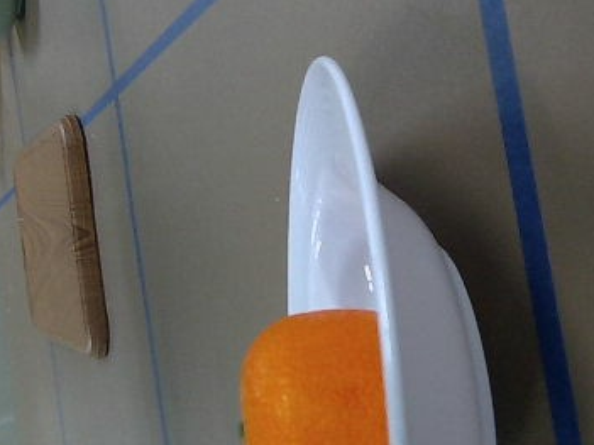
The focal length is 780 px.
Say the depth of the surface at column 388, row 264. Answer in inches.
Roughly 6.8 inches.
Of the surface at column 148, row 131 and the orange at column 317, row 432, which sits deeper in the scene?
The surface at column 148, row 131.
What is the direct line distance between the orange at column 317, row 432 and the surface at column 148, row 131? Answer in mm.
Roughly 366 millimetres.
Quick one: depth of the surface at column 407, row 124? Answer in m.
Roughly 0.273 metres.
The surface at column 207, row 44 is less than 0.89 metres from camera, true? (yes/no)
Yes.
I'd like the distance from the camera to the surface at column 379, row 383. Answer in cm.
Roughly 19.8 centimetres.
